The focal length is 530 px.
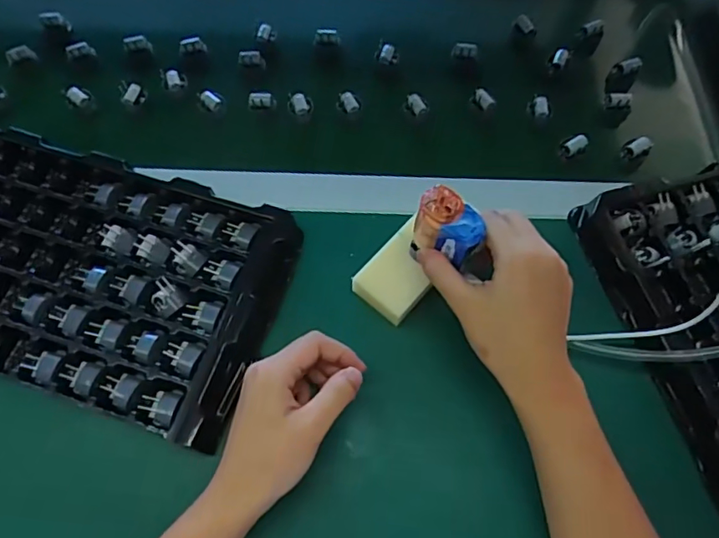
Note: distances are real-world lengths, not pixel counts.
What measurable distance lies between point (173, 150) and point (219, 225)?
12.7 cm

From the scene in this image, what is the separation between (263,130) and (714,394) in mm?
453

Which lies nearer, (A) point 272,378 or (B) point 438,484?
(A) point 272,378

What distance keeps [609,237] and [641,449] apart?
0.594ft

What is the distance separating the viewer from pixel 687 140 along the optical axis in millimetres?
566

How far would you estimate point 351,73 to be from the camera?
22.04 inches

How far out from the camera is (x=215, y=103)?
0.531 meters

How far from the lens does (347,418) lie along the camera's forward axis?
0.415m

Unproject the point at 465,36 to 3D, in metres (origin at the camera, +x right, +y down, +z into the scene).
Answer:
(0.116, -0.255, 0.581)

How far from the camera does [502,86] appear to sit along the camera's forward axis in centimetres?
55.3

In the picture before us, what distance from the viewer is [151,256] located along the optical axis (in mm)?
442

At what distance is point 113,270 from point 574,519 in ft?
1.274

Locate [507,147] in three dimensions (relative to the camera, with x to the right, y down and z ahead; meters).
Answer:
(0.145, -0.120, 0.523)

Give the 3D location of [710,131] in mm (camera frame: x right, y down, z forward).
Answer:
(382, -150, 577)

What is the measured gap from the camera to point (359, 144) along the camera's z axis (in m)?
0.530

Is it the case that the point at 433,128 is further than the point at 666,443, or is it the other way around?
the point at 433,128

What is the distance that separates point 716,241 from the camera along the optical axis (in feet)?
1.477

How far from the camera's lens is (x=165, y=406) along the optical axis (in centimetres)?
39.2

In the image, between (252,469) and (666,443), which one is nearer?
(252,469)

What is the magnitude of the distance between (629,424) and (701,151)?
11.91 inches

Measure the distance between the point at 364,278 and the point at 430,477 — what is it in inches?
6.28

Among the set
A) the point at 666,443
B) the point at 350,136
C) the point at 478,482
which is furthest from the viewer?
the point at 350,136

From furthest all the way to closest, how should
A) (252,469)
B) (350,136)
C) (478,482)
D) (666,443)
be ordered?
(350,136) → (666,443) → (478,482) → (252,469)
